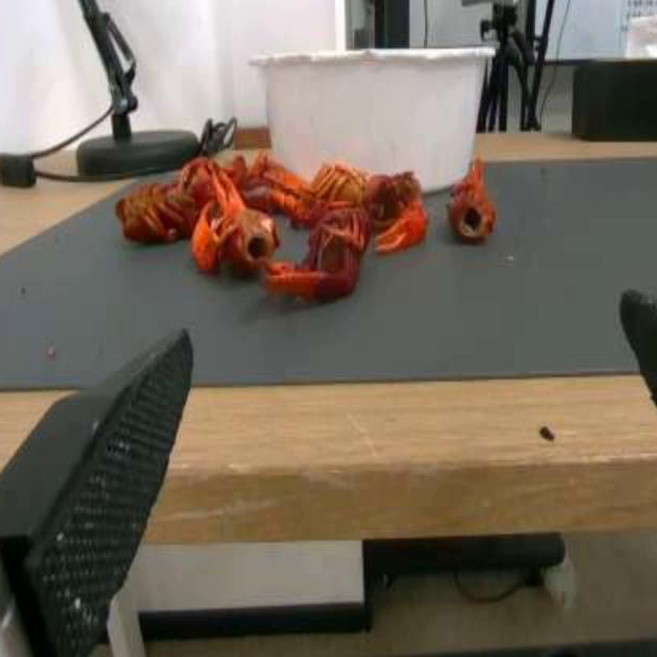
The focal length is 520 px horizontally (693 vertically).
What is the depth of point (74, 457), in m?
0.077
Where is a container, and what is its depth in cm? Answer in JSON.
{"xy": [386, 111], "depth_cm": 40.5}
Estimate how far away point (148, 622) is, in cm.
102.4
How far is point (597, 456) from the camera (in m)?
0.157
